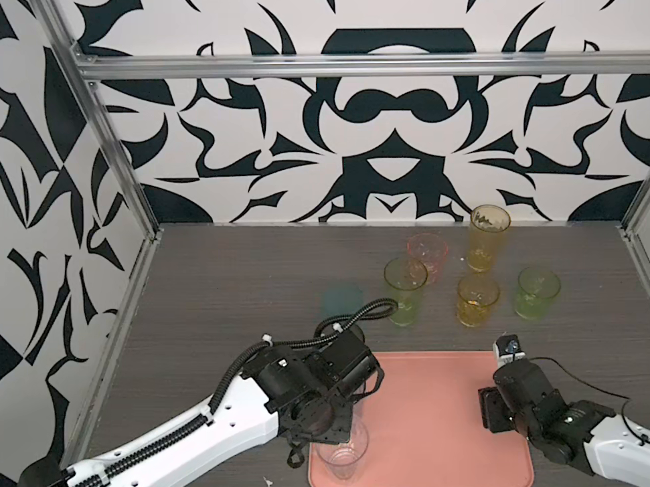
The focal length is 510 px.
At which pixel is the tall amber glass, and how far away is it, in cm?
(486, 238), 111.8 cm
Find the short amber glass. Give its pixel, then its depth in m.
(475, 299), 1.078 m
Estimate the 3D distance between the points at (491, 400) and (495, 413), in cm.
2.1
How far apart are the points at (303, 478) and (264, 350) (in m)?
0.387
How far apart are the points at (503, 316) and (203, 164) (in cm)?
74.8
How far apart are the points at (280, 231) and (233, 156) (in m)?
0.210
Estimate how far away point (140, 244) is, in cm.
127.6
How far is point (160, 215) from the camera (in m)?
1.273
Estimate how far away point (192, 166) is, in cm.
115.8
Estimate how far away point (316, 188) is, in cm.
120.6
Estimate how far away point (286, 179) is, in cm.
118.5
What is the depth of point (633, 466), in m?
0.556
